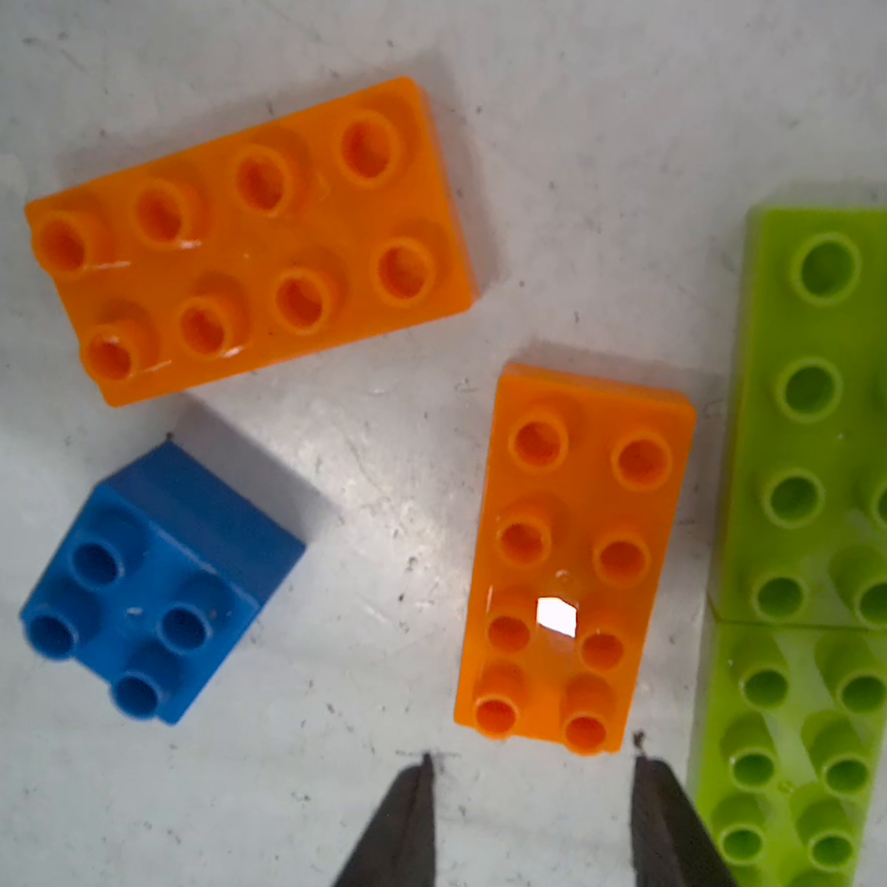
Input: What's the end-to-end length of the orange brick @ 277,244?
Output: 6.4 centimetres
